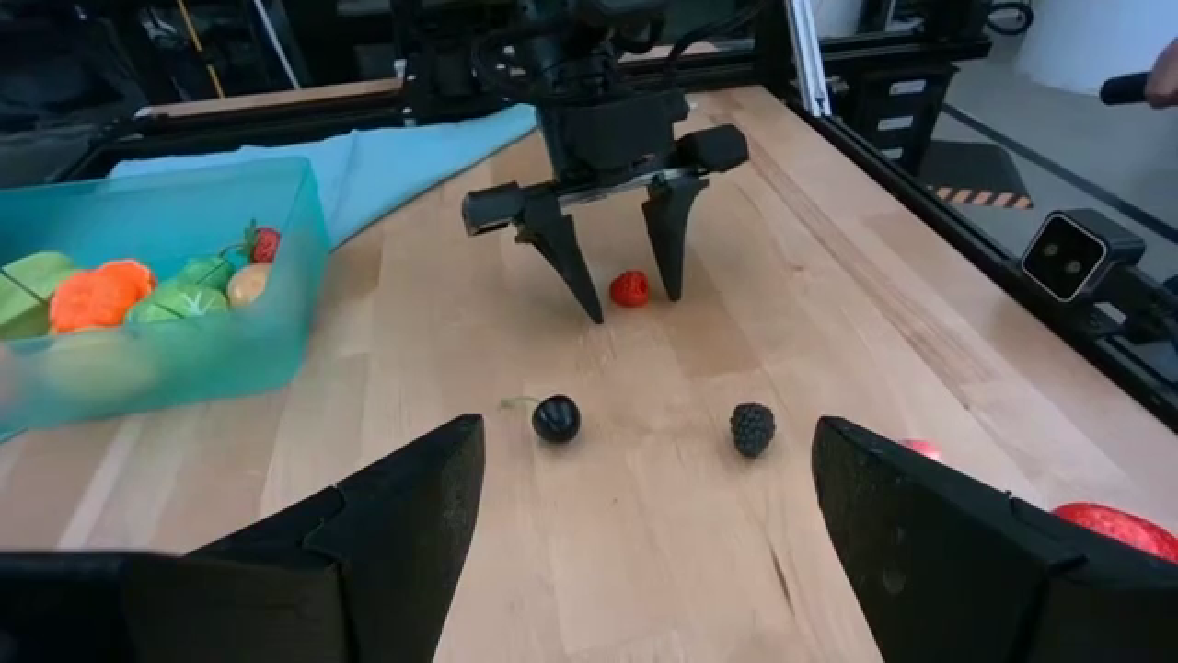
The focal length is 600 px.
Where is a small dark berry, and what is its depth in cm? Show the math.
Location: (755, 426)
Edges: (752, 404), (752, 457)
Apparent size = 457 − 404 = 53 px
Physical size ≈ 2.6 cm
Depth = focal length × physical size ÷ apparent size = 600 × 2.6 ÷ 53 = 29.4 cm
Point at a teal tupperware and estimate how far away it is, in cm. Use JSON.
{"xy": [161, 220], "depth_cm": 44.9}
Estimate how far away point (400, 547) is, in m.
0.072
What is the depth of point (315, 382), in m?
0.358
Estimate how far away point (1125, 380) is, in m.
0.329
